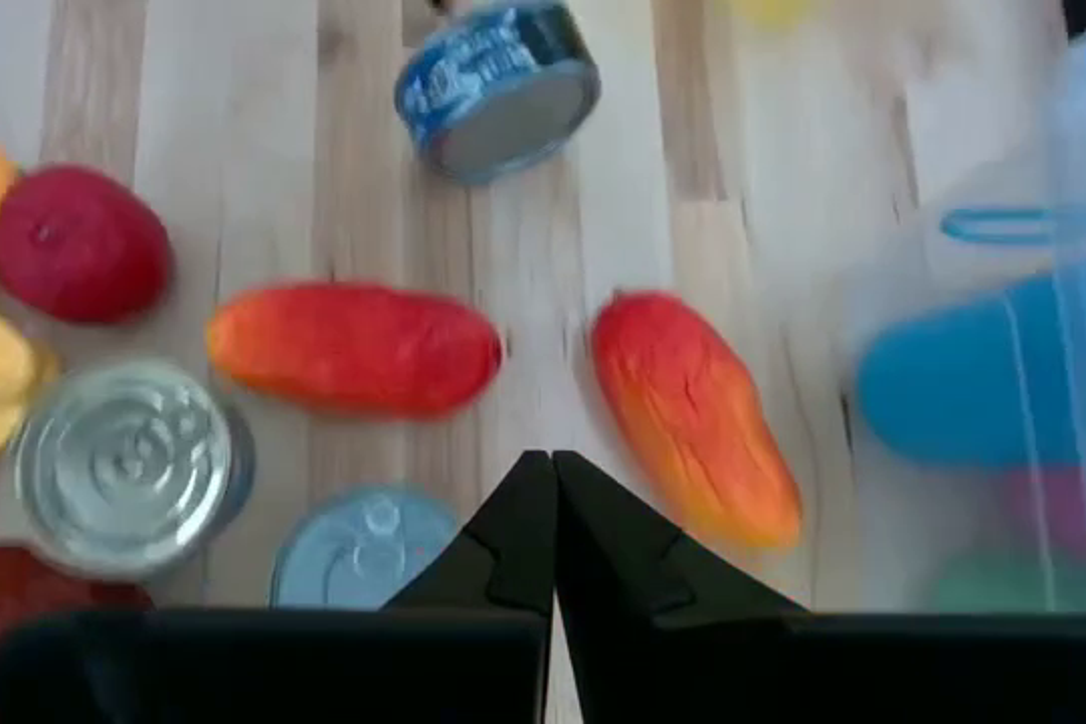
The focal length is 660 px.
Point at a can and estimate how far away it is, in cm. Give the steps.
Position in the image: (499, 79)
Edge pixels: (411, 130), (586, 49)
Size in the image = √((586 - 411)² + (130 - 49)²) = 193 px
Physical size ≈ 7.5 cm
Depth = focal length · physical size / size in the image = 660 · 7.5 / 193 = 25.6 cm
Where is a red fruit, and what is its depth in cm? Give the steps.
Position in the image: (79, 250)
Edge pixels: (54, 315), (111, 180)
Size in the image = √((111 - 54)² + (315 - 180)²) = 147 px
Physical size ≈ 6.0 cm
Depth = focal length · physical size / size in the image = 660 · 6.0 / 147 = 26.9 cm
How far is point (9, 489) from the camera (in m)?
0.29
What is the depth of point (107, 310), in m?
0.27
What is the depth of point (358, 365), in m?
0.26
